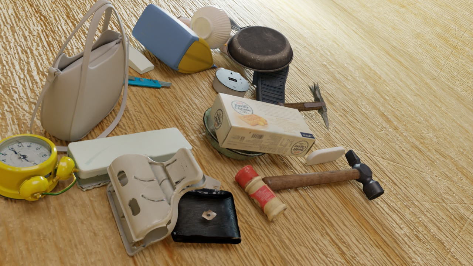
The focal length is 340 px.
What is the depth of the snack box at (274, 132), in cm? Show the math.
Edges: (210, 118), (315, 139)
Real span ≈ 22.4 cm
Span in pixels = √((315 - 210)² + (139 - 118)²) = 107 px
Depth = focal length · real span / span in pixels = 340 · 22.4 / 107 = 71.2 cm
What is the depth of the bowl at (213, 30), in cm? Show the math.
Edges: (197, 10), (227, 41)
Real span ≈ 11.7 cm
Span in pixels = √((227 - 197)² + (41 - 10)²) = 43 px
Depth = focal length · real span / span in pixels = 340 · 11.7 / 43 = 92.5 cm
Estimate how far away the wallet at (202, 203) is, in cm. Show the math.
Edges: (171, 233), (240, 233)
Real span ≈ 10.7 cm
Span in pixels = 240 - 171 = 69 px
Depth = focal length · real span / span in pixels = 340 · 10.7 / 69 = 52.7 cm
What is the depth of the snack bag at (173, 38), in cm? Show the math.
Edges: (143, 10), (213, 66)
Real span ≈ 23.7 cm
Span in pixels = √((213 - 143)² + (66 - 10)²) = 90 px
Depth = focal length · real span / span in pixels = 340 · 23.7 / 90 = 89.5 cm
